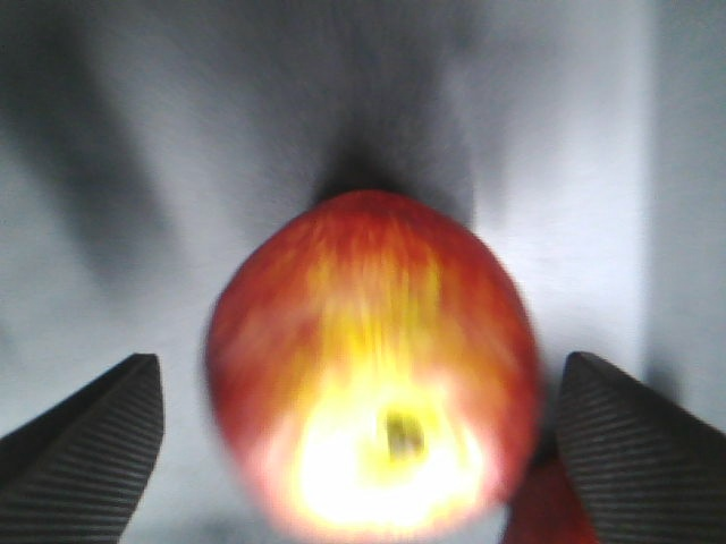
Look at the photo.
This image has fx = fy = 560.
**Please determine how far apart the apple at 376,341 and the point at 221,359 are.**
About 32mm

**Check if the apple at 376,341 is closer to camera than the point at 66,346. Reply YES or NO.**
YES

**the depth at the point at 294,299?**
About 101mm

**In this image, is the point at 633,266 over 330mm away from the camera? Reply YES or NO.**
NO

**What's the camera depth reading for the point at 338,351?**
About 96mm

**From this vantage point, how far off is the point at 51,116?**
About 157mm

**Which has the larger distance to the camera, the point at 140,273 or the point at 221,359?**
The point at 140,273

